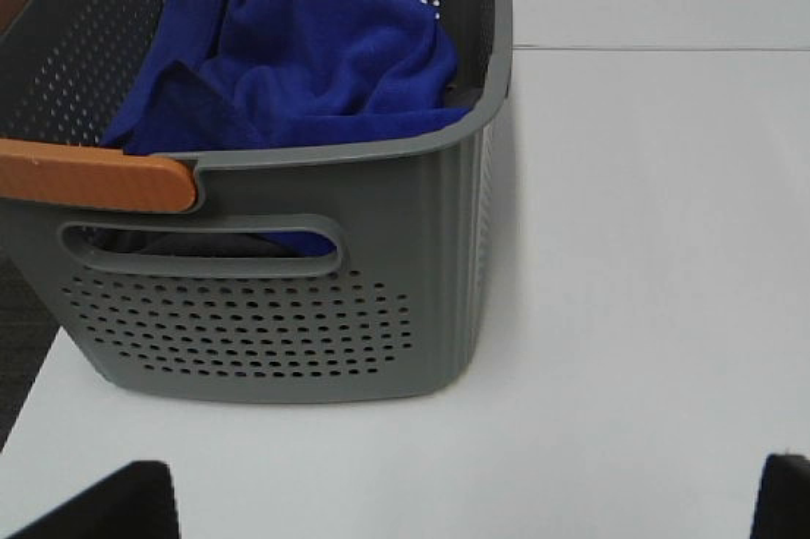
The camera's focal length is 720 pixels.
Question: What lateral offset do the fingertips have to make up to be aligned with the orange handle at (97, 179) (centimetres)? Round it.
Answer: Left 14 centimetres

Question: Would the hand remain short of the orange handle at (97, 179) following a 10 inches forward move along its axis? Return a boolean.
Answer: False

